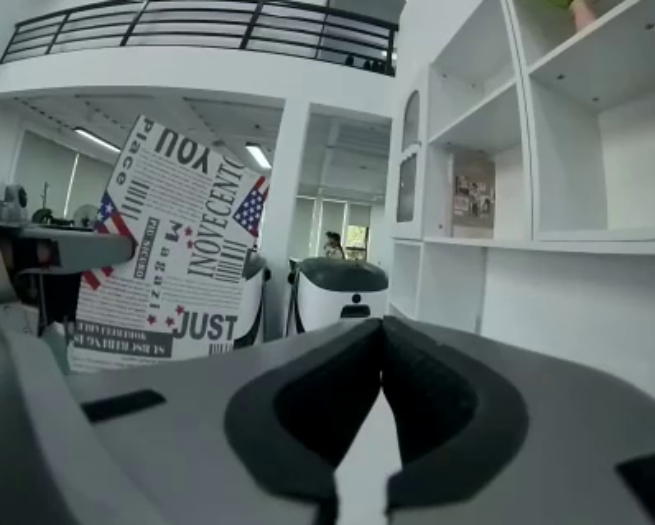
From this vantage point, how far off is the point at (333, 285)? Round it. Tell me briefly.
About 1.3m from the camera.
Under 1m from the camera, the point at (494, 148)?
Yes.
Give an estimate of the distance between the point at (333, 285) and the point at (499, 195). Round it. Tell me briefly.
Somewhere around 0.9m.
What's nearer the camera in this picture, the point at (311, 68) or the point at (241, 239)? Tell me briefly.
It's the point at (241, 239).
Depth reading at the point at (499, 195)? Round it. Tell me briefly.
The depth is 0.6m.
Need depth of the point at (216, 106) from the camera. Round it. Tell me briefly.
Its depth is about 2.4m.
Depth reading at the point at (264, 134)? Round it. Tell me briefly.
Around 3.1m.
